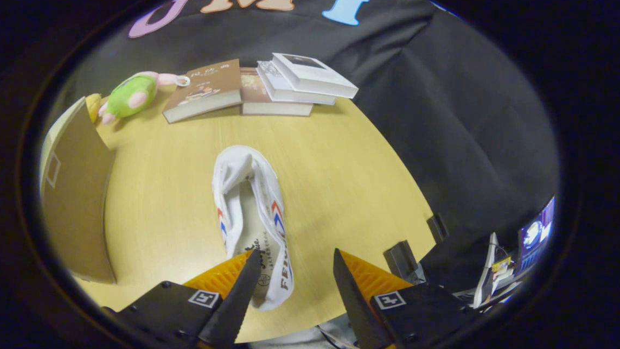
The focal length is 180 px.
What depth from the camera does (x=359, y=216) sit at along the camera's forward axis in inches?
11.91

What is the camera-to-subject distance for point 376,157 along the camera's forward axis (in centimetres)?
43.0

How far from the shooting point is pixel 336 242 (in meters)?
0.258

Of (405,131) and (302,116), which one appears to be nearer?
(302,116)

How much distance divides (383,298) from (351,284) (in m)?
0.027

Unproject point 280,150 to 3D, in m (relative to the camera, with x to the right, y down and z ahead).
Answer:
(-0.056, -0.053, 0.334)

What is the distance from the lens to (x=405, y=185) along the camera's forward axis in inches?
16.01

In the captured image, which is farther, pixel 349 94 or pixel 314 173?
pixel 349 94

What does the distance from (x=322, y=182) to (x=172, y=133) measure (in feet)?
1.058

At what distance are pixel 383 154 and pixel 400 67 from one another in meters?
0.750

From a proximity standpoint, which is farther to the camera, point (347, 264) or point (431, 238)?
point (431, 238)

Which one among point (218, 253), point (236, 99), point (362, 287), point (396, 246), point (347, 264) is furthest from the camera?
point (236, 99)

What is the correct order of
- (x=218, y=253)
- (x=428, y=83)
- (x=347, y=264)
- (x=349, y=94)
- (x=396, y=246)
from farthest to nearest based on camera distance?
(x=428, y=83) → (x=349, y=94) → (x=396, y=246) → (x=218, y=253) → (x=347, y=264)

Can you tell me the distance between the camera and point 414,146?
80.7 cm

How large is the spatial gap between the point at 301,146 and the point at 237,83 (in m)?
0.213

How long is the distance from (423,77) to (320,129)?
757 millimetres

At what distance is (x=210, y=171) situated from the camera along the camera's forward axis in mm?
255

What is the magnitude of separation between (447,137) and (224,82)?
2.962 ft

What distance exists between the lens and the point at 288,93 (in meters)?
0.360

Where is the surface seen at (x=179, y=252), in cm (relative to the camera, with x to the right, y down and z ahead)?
(-17.4, 11.5, 16.6)

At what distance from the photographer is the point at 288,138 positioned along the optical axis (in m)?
0.362

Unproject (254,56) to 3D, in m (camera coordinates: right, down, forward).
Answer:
(-0.228, -0.589, 0.570)

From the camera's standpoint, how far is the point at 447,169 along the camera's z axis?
2.205 ft
